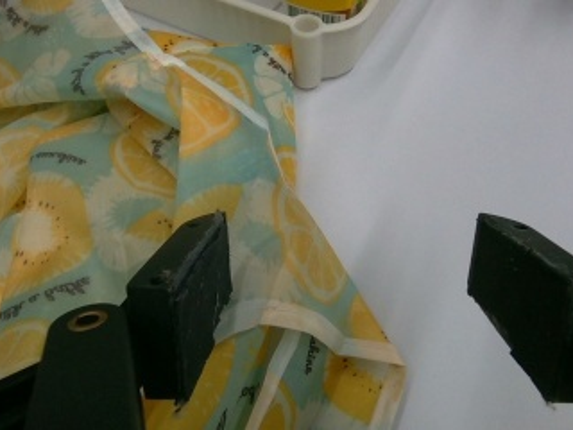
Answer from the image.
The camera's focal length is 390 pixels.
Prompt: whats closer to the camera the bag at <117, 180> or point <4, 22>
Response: bag at <117, 180>

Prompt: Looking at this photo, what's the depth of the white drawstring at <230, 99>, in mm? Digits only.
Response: 157

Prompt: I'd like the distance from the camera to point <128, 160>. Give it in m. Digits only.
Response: 0.159

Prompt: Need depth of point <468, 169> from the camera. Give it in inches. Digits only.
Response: 7.6

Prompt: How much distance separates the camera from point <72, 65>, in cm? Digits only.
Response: 16.4

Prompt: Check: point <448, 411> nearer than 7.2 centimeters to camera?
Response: No

